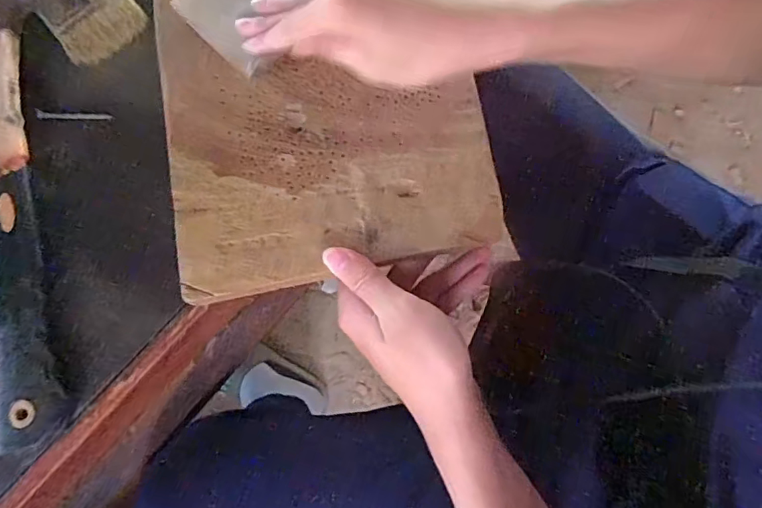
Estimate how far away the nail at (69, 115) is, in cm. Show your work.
Edges: (35, 114), (114, 119)
Real size ~ 5.8 cm
Size in pixels = sqrt((114 - 35)**2 + (119 - 114)**2) = 79 px
Focal length ~ 510 px
Distance from the camera = focal length * real size / size in pixels = 510 * 5.8 / 79 = 37.4 cm
